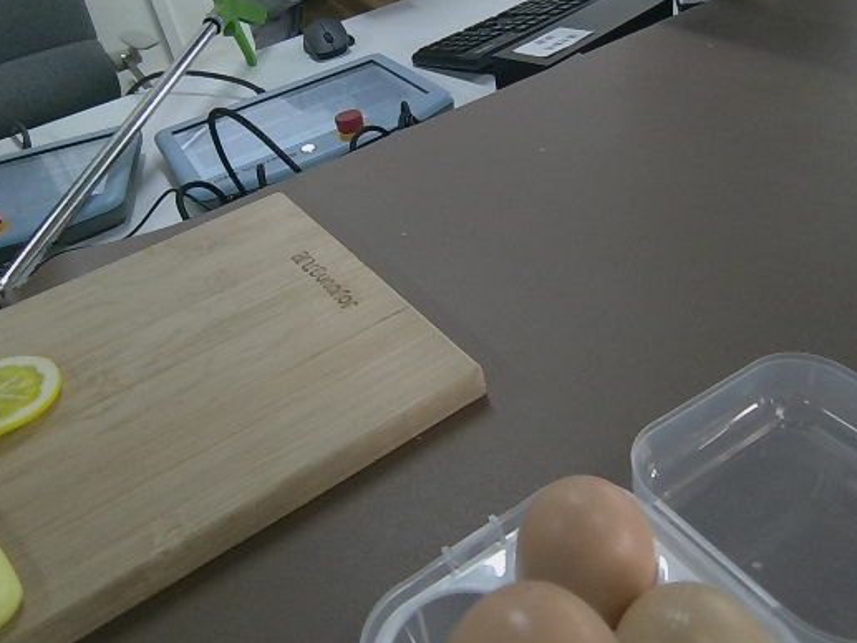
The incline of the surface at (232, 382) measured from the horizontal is 1 degree.
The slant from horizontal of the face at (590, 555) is 45 degrees.
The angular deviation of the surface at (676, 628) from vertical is 75 degrees.
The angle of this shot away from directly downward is 53 degrees.
